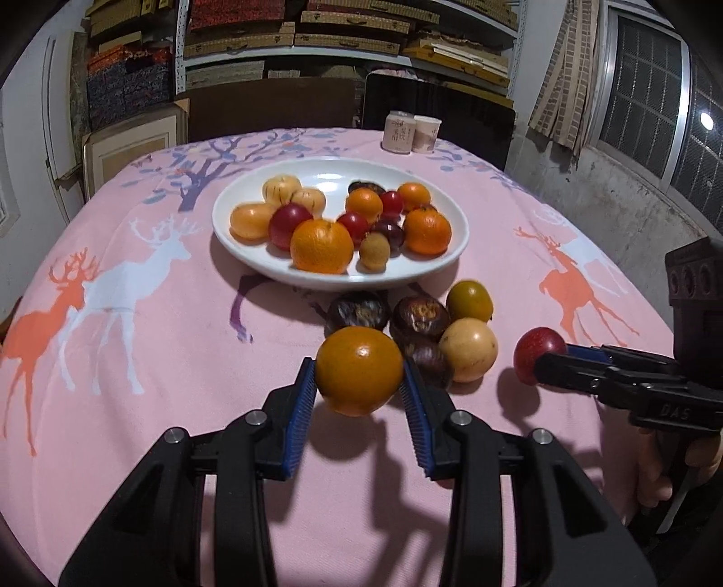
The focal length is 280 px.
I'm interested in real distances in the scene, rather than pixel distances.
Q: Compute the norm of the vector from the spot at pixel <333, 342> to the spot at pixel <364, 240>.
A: 0.126 meters
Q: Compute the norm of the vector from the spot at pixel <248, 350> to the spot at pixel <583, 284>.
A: 0.388 meters
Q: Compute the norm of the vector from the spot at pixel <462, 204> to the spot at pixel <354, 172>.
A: 0.164 meters
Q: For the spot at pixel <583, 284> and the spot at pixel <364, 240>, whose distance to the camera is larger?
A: the spot at pixel <583, 284>
